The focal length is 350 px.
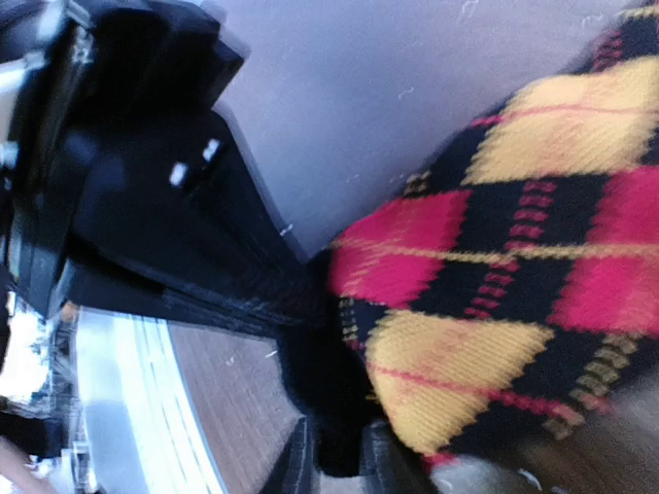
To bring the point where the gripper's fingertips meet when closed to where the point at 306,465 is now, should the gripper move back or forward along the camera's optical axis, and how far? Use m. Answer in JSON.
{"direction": "back", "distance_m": 0.026}

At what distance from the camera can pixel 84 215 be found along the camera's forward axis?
2.43 inches

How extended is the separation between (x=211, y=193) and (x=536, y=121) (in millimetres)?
93

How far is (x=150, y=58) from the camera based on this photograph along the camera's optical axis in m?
0.06

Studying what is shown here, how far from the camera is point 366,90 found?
128 mm

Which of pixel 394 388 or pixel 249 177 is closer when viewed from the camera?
pixel 394 388

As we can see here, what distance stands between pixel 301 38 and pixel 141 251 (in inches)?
6.25

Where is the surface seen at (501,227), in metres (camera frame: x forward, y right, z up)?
(0.073, 0.038, 0.004)

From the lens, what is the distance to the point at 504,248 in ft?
0.24

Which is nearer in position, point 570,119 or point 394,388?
point 570,119

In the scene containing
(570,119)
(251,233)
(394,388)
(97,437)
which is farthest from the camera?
(97,437)

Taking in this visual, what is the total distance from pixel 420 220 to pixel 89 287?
0.09 meters

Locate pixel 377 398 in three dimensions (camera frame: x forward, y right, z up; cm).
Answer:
(9.2, 1.2, -4.4)

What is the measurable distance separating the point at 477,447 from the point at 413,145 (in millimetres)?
90

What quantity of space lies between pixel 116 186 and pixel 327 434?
0.08 metres

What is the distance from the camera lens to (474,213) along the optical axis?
7.9cm

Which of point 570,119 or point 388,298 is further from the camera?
point 388,298

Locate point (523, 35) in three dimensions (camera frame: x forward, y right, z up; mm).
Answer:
(84, 59, 65)

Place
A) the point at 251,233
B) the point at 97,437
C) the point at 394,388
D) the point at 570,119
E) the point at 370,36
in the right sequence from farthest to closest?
the point at 97,437, the point at 370,36, the point at 251,233, the point at 394,388, the point at 570,119

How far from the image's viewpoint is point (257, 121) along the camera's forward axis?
0.604 ft

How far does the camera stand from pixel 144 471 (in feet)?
0.74

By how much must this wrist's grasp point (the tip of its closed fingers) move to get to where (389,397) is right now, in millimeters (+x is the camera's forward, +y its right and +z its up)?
(-8, 13, 15)

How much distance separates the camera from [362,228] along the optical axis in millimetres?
105

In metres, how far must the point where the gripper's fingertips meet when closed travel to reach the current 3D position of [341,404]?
0.008

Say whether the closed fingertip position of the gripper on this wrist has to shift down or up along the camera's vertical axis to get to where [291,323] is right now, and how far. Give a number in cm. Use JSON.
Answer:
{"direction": "up", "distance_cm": 3.1}

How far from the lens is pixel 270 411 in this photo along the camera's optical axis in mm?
132

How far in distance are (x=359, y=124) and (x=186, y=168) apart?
68 mm
